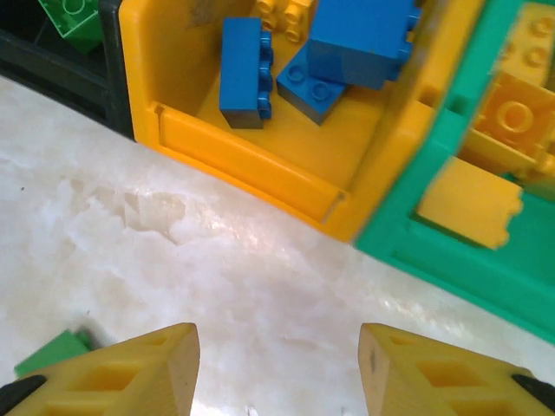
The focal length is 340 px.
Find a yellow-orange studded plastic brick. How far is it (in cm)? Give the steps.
Position in the image: (469, 201)
Opposite edges: (457, 234), (486, 171)
Size in the image = sqrt((486 - 457)**2 + (234 - 171)**2) = 69 px
Physical size ~ 3.2 cm
Distance = focal length * physical size / size in the image = 340 * 3.2 / 69 = 15.8 cm
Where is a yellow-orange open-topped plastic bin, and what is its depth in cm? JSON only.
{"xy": [323, 164], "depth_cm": 19.2}
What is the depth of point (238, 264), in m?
0.197
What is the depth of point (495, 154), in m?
0.154
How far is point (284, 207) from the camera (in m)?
0.164
